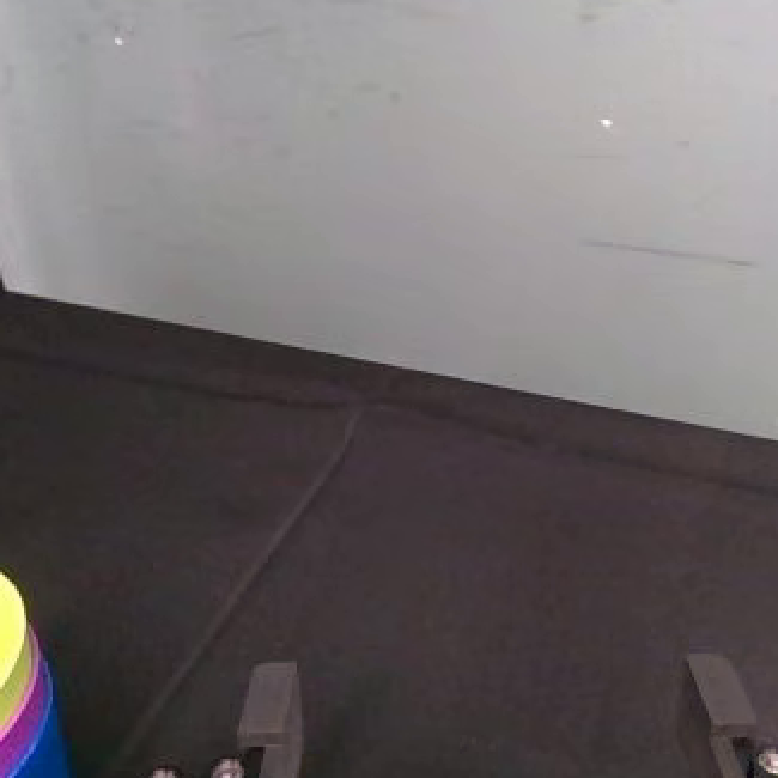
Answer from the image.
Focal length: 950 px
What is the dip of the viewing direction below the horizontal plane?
34°
